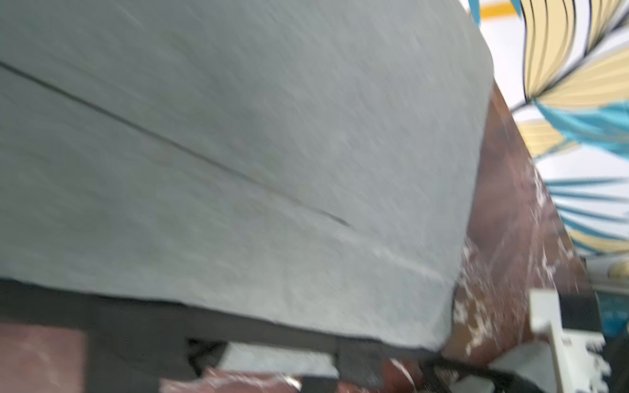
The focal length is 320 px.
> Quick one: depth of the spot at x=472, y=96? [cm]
Estimated at 32.4cm.
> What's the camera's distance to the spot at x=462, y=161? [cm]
Approximately 30.6cm.
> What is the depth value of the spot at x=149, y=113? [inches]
Around 5.5in.
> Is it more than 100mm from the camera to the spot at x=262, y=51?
yes
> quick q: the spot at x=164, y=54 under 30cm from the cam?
yes
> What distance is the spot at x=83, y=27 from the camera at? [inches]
5.1in, roughly.
